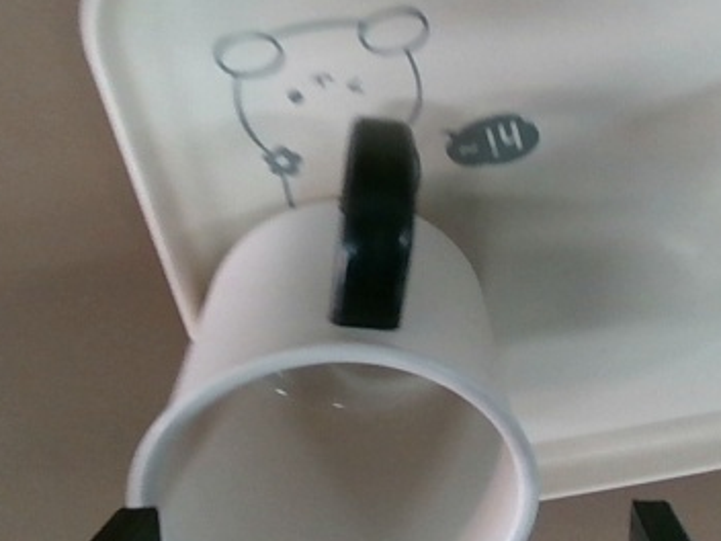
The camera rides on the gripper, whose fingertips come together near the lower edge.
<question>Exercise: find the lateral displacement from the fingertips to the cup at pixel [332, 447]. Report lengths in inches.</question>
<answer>1.1 in left, roughly.</answer>
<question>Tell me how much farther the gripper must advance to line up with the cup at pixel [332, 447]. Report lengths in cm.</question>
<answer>8.3 cm more.</answer>
